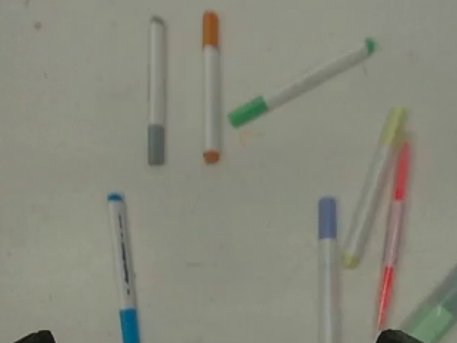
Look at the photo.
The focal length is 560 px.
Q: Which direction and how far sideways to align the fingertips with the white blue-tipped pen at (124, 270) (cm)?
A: 7.4 cm left
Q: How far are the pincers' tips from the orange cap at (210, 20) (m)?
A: around 0.364 m
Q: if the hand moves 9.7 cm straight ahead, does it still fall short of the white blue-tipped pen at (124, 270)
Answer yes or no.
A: yes
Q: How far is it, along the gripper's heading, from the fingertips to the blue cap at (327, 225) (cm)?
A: around 19.8 cm
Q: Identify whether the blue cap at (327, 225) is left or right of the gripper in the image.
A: right
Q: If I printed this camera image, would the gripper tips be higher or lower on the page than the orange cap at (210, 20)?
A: lower
